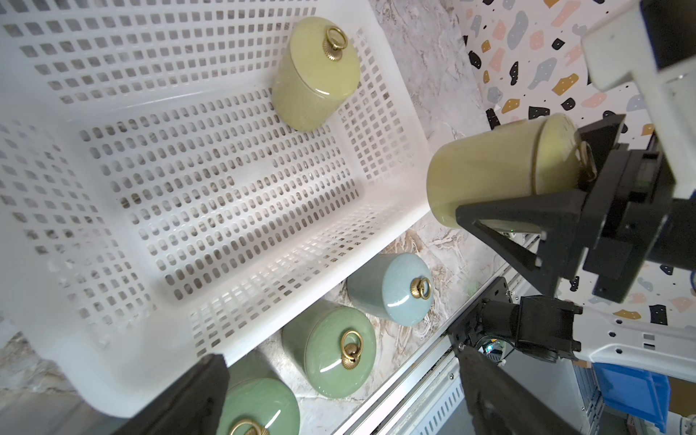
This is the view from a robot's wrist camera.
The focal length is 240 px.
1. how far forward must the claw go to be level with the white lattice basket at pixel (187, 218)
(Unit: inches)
6.7 inches.
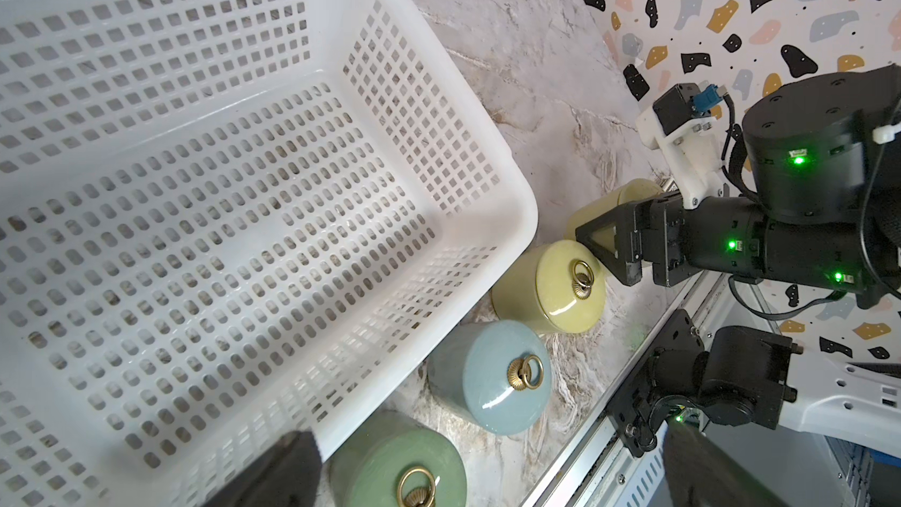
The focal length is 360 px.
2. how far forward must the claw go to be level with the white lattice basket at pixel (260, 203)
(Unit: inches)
8.1 inches.
